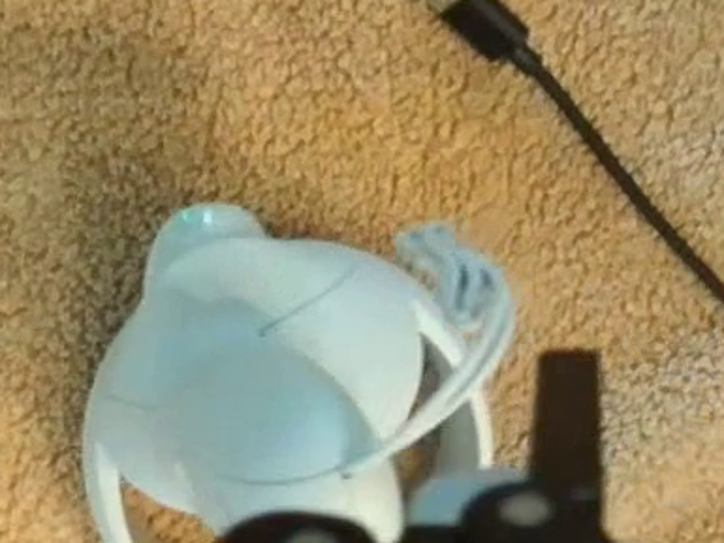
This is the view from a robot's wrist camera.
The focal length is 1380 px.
Can you tell how far the point at (299, 96) is from the camera, in cm? Round it. Leave out the unit.
33
What's the distance from my viewpoint to the point at (62, 113), in cm? Round it. Leave out the unit.
32
Estimate depth: the point at (94, 391). Measure in cm. Round it. Leave out the unit.
31
The point at (68, 344) is how far from the camera, in cm? Round it. Leave out the unit.
33
Estimate how far from the lens the point at (636, 139) is. Measure in cm. Round it. Leave out the unit.
35
The point at (346, 175) — depth, in cm? Round it. Leave out the unit.
33
What distance separates the point at (117, 171) from the camera, in cm? Round it. Leave out the unit.
32
